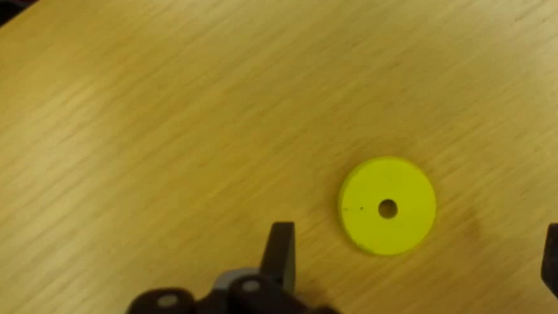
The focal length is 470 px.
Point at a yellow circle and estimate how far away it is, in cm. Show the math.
Location: (387, 230)
Opposite edges: (339, 214), (436, 197)
Size in pixels = sqrt((436 - 339)^2 + (214 - 197)^2) = 98 px
Physical size: about 3.7 cm
Depth = focal length * physical size / size in pixels = 470 * 3.7 / 98 = 17.7 cm
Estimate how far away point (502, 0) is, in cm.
17.6
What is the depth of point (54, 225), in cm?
17.7
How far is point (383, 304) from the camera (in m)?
0.189
